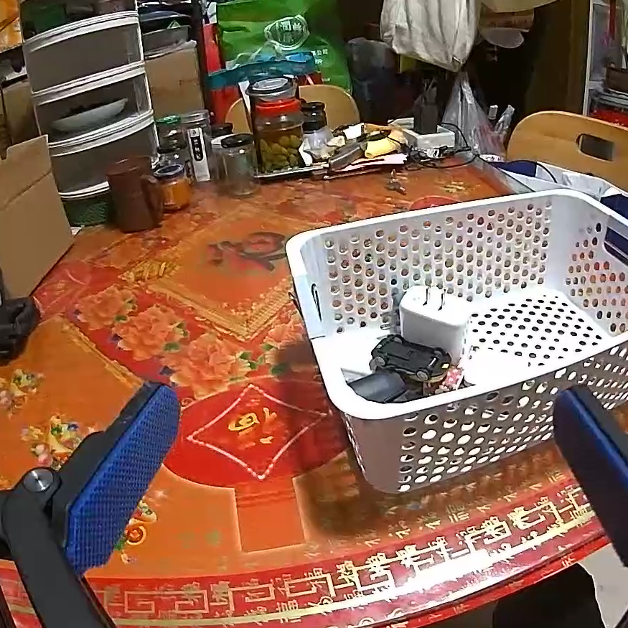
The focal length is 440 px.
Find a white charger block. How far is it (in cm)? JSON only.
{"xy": [432, 318], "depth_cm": 33.0}
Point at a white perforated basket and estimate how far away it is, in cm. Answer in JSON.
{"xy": [547, 279], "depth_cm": 46.7}
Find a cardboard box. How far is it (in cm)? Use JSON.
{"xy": [172, 75], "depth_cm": 103.5}
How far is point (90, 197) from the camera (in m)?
0.710
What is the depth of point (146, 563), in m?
0.231
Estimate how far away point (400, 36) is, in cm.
100.2
